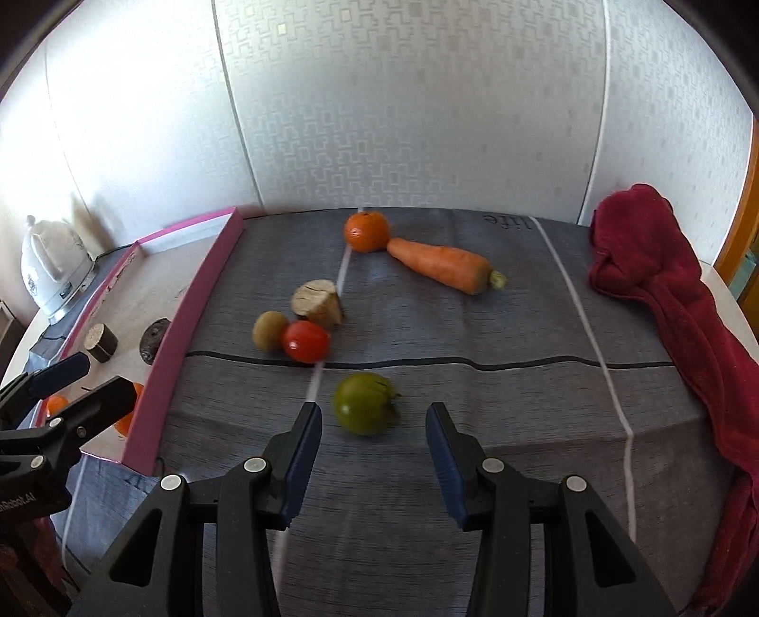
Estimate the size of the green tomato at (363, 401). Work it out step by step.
Physical size ~ 3.2 cm
Opposite edges: (363, 372), (363, 435)
Apparent size = 435 - 372 = 63 px
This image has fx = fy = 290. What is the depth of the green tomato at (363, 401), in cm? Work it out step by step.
Depth = focal length * physical size / apparent size = 290 * 3.2 / 63 = 14.7 cm
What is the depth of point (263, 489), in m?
0.068
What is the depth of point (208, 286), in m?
0.236
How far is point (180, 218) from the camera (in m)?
0.334
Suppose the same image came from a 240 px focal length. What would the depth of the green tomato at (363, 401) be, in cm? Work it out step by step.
Depth = focal length * physical size / apparent size = 240 * 3.2 / 63 = 12.2 cm
